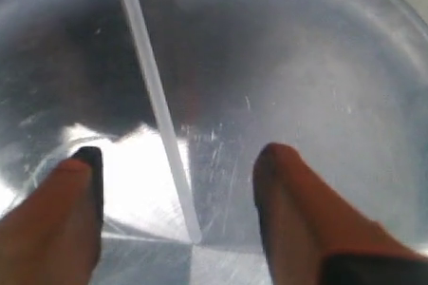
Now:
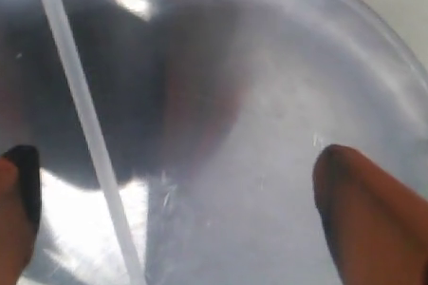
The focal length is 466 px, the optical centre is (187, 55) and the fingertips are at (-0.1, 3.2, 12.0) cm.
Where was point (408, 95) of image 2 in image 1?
[424, 62]
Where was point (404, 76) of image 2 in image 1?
[420, 46]
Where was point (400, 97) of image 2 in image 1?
[418, 65]
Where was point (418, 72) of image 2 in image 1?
out of view
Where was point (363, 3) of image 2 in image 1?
out of view
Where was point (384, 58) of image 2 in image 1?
[403, 31]
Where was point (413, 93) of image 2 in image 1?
out of view
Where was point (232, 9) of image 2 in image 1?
out of view
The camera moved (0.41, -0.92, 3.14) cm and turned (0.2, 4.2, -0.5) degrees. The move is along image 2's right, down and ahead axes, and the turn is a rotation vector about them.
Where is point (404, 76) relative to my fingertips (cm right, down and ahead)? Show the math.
In image 1: (420, 46)
Lens distortion: small
Corrected for the turn = (420, 46) rotated by (-0.2, -4.2, 0.5) degrees = (379, 50)
Parallax in y = 50 - 76 = -26 px
Pixels from centre = 50 - 55 = -5 px
Depth = (focal length · move down - pixels from centre · move ahead) / parallax = (466 · (-0.92) - (-5) · 3.14) / (-26) = (-428.72 - (-15.7)) / (-26) = -413.02 / (-26) = 15.9 cm
Right of the camera = (x - centre x) · depth / focal length = (404 - 187) · 15.9 / 466 = 7.4 cm
Down from the camera = (y - centre y) · depth / focal length = (76 - 55) · 15.9 / 466 = 0.7 cm
Offset = (right, down, depth) - fingertips = (7.4, 0.7, 15.9) - (-0.1, 3.2, 12.0) = (7.5, -2.5, 3.9) cm
Between the fingers? no
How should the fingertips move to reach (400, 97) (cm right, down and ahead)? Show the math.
In image 1: (418, 65)
Lens distortion: small
Corrected for the turn = (418, 65) rotated by (-0.2, -4.2, 0.5) degrees = (377, 68)
Parallax in y = 68 - 97 = -29 px
Pixels from centre = 68 - 55 = 13 px
Depth = (focal length · move down - pixels from centre · move ahead) / parallax = (466 · (-0.92) - 13 · 3.14) / (-29) = (-428.72 - 40.82) / (-29) = -469.54 / (-29) = 16.2 cm
Right of the camera = (x - centre x) · depth / focal length = (400 - 187) · 16.2 / 466 = 7.4 cm
Down from the camera = (y - centre y) · depth / focal length = (97 - 55) · 16.2 / 466 = 1.5 cm
Offset = (right, down, depth) - fingertips = (7.4, 1.5, 16.2) - (-0.1, 3.2, 12.0) = (7.5, -1.7, 4.2) cm
Between the fingers? no
